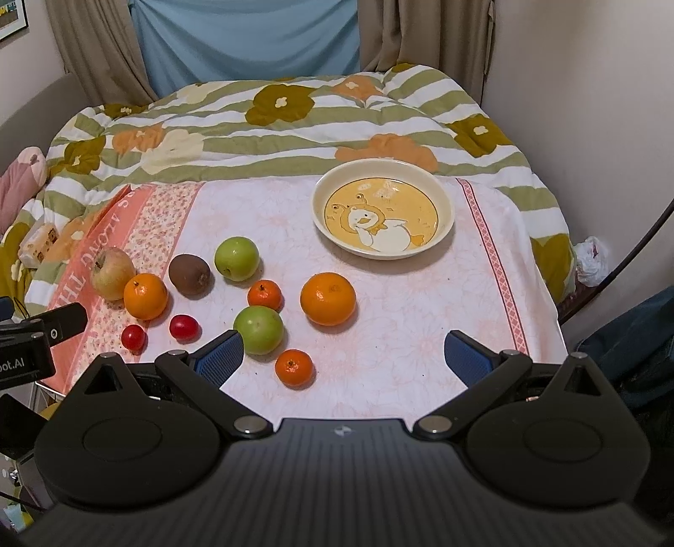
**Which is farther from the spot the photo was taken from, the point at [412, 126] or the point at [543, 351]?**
The point at [412, 126]

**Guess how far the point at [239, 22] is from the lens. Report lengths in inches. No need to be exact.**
46 inches

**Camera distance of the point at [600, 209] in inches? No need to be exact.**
28 inches

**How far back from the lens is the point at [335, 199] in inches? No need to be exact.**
18 inches

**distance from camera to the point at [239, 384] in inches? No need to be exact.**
12 inches

